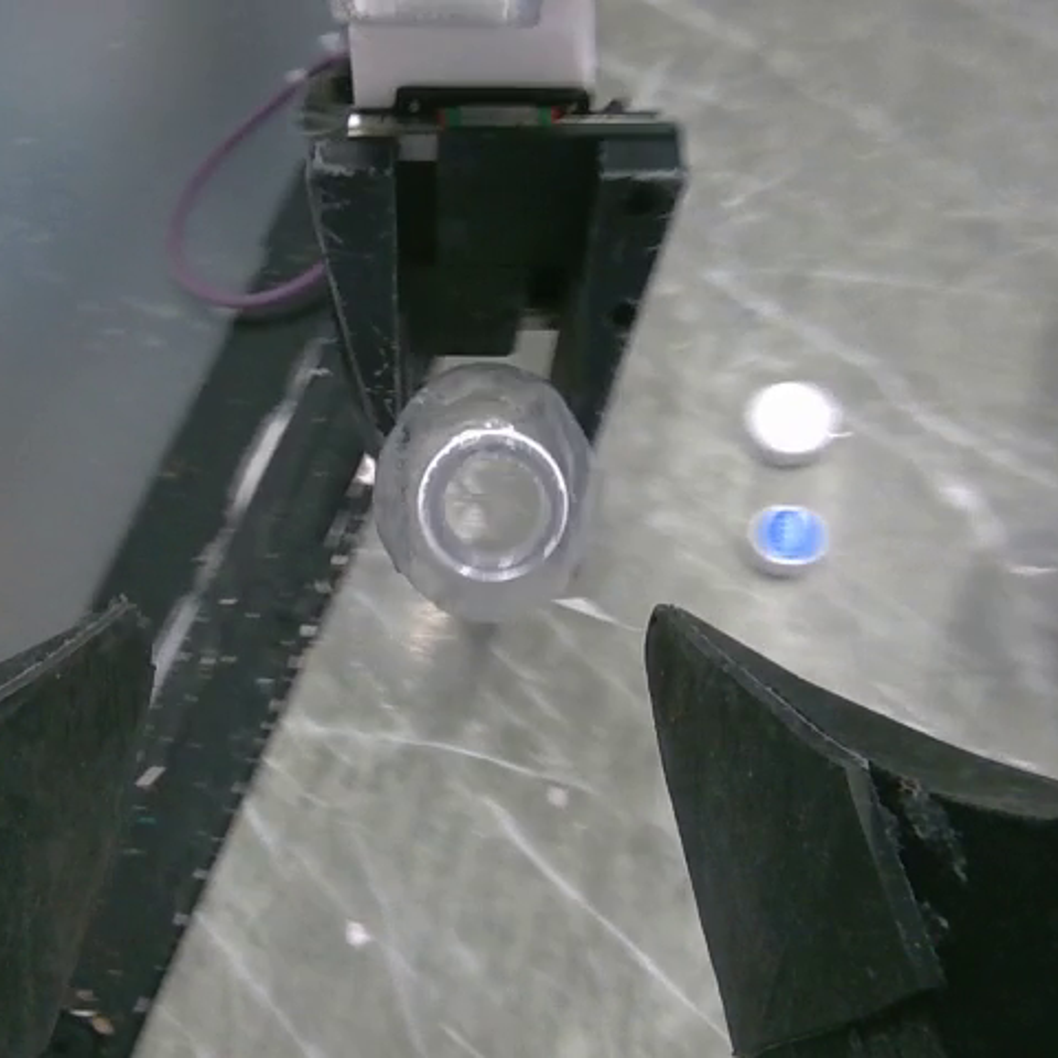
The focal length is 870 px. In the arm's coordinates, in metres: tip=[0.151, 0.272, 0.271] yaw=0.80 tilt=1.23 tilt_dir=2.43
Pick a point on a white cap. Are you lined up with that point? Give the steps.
White cap: pixel (794, 417)
Going straight down, the gripper lands at: (500, 760)
Gap right in the image ~ 0.145 m
Gap up in the image ~ 0.158 m
Image right, in the arm's axes = (cos(yaw), sin(yaw)) = (cos(0.80), sin(0.80)) = (0.697, 0.717)
Image up, in the arm's axes = (-sin(yaw), cos(yaw)) = (-0.717, 0.697)
Move = gap right * image right + gap up * image up = 0.145 * (0.697, 0.717) + 0.158 * (-0.717, 0.697) = (-0.012, 0.214) m
New position = tip + move = (0.151, 0.272) + (-0.012, 0.214) = (0.139, 0.486) m
Length of the move = sqrt((-0.012)**2 + 0.214**2) = 0.214 m
Lined up (within 0.02 m)? 0.214 >= 0.02, so no
